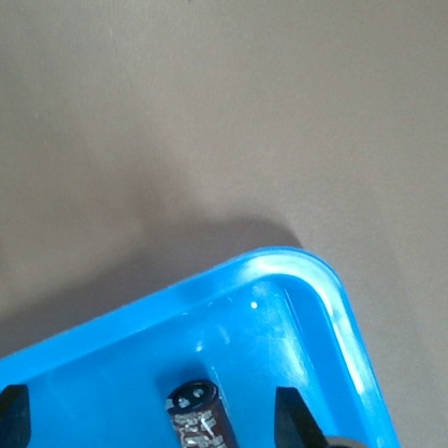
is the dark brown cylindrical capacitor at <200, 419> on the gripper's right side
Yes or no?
Yes
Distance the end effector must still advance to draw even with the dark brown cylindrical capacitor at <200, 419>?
43 mm
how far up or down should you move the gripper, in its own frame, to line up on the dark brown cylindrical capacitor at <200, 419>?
26 mm down
